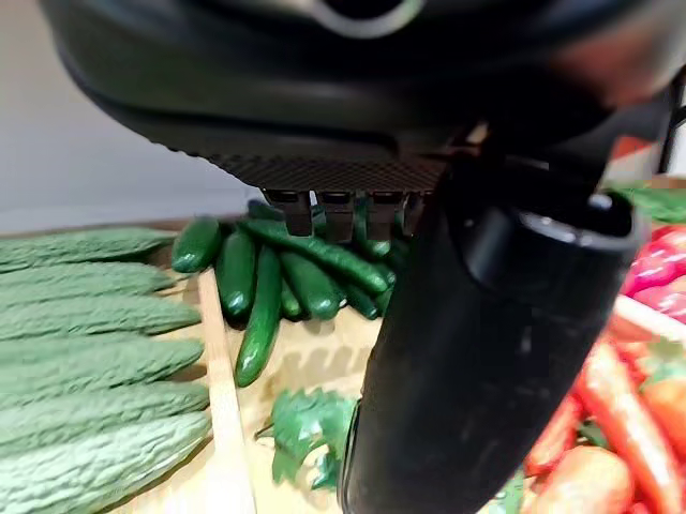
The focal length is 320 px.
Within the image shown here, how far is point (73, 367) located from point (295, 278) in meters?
0.208

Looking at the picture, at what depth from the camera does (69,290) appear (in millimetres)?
345

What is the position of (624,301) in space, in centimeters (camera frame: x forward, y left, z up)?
(34.0, -27.4, -3.2)

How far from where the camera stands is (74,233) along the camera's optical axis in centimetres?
39.5

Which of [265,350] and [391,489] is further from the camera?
[265,350]

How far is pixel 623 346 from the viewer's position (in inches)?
10.26

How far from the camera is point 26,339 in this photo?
0.279m

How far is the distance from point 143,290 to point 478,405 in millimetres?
411

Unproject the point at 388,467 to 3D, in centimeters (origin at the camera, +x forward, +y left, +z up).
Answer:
(8.0, -0.7, -4.8)

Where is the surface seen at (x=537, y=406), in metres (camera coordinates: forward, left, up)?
(0.060, -0.033, -0.025)

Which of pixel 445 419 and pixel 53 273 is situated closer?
pixel 445 419

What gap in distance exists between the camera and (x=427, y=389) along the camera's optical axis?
65 millimetres

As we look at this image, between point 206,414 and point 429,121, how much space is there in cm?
24.7

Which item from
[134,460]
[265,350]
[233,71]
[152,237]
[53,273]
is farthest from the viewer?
[152,237]

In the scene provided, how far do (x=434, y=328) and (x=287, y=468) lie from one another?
0.210 m

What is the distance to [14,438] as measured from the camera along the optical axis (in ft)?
0.643

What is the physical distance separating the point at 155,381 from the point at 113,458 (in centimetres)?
6.9

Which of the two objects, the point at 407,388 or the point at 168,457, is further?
the point at 168,457

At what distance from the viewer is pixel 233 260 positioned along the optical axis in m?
0.380

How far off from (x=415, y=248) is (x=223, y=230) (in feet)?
1.408

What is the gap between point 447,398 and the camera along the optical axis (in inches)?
2.49

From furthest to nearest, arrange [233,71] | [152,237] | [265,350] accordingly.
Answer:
[152,237] > [265,350] > [233,71]

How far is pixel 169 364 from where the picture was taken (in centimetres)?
26.1
